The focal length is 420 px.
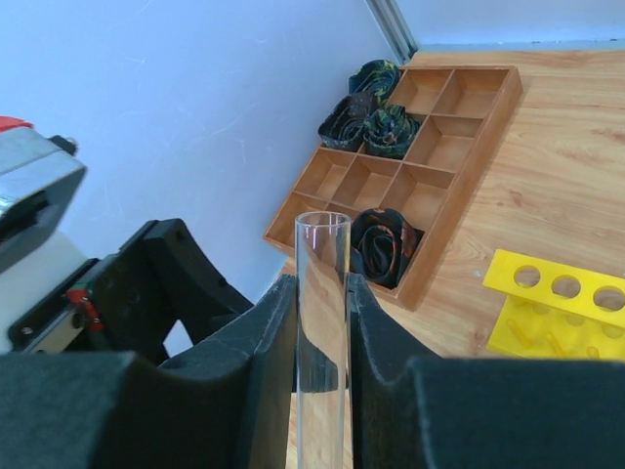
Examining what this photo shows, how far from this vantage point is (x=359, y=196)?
63.6 cm

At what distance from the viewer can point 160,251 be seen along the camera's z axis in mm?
198

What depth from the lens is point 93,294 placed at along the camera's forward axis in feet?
0.557

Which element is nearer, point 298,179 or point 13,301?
point 13,301

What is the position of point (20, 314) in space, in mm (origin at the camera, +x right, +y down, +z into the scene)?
(-106, 29, 158)

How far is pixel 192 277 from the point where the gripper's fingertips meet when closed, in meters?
0.080

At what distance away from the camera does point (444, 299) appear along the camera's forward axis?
0.485 meters

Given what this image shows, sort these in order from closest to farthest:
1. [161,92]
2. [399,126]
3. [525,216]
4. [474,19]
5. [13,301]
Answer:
[13,301]
[525,216]
[161,92]
[399,126]
[474,19]

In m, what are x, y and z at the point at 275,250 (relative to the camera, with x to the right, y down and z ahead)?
(-0.059, 0.027, 0.709)

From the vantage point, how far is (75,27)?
1.472 ft

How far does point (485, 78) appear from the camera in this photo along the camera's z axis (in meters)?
0.572

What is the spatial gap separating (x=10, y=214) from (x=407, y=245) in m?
0.391

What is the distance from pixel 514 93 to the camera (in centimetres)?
54.1

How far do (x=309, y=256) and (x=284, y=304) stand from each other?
0.091 feet

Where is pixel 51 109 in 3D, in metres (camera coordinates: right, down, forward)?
(-0.275, -0.132, 0.458)

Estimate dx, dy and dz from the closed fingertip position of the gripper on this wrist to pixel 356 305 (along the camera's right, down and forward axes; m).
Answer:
(0.008, 0.000, -0.037)

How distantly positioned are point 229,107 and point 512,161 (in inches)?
15.10

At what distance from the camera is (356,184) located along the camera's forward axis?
0.633 m

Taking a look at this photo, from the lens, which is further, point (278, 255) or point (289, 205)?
point (278, 255)

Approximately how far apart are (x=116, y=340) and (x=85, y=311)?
1.8cm

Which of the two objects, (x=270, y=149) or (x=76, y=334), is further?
(x=270, y=149)

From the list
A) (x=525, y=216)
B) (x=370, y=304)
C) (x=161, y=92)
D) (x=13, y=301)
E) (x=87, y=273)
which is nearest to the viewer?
(x=370, y=304)

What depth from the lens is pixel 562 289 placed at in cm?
33.8

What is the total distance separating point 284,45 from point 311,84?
0.074 metres

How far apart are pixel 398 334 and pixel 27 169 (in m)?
0.124

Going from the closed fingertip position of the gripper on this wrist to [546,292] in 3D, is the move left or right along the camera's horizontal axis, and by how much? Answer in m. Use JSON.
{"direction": "right", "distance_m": 0.192}

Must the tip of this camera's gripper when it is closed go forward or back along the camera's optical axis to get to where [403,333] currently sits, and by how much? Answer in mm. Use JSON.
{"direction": "back", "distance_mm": 58}
